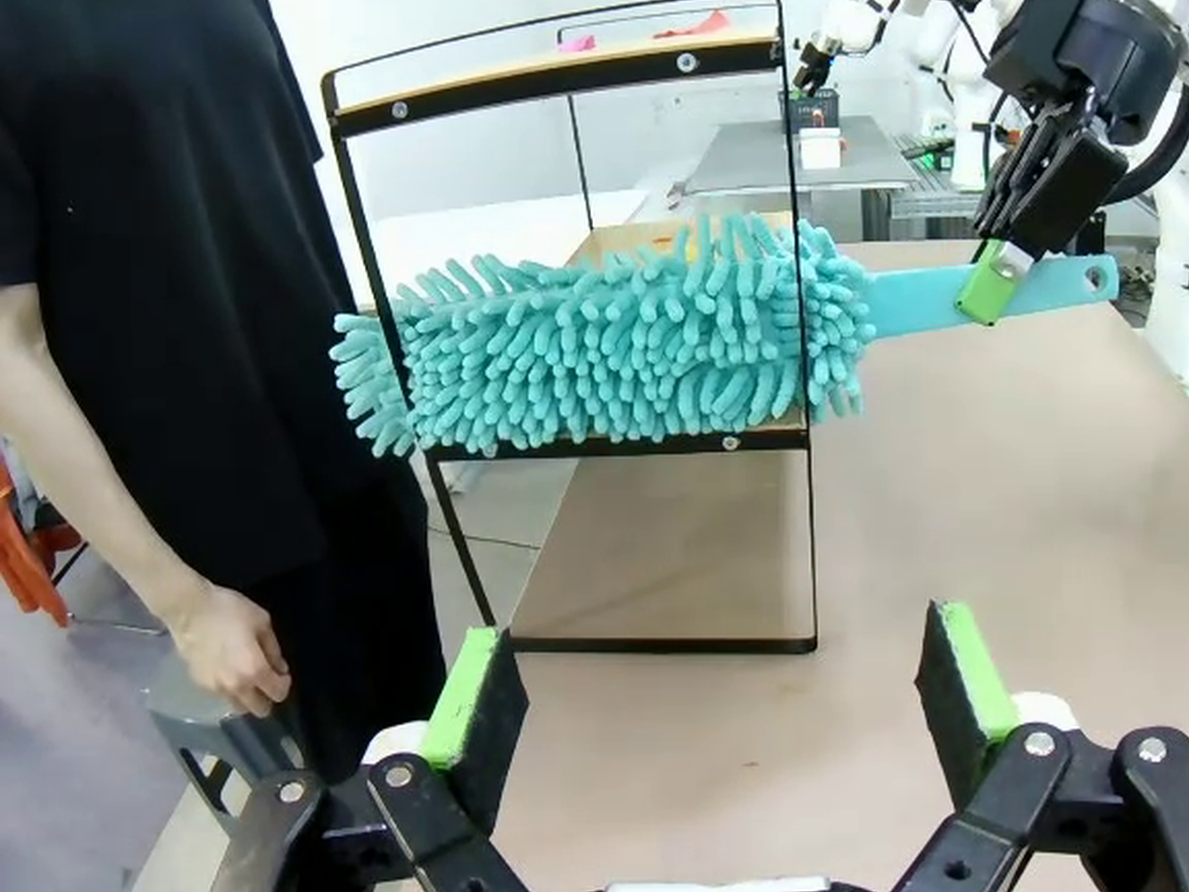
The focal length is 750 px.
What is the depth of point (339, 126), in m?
0.304
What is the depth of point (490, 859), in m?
0.079
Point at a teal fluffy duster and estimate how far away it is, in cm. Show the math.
Pixel: (622, 345)
Opposite edges: (591, 263), (622, 443)
Apparent span = sqrt((622 - 591)^2 + (443 - 263)^2) = 183 px
Real span ≈ 8.7 cm
Depth = focal length * real span / apparent span = 750 * 8.7 / 183 = 35.7 cm
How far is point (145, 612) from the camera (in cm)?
177.9
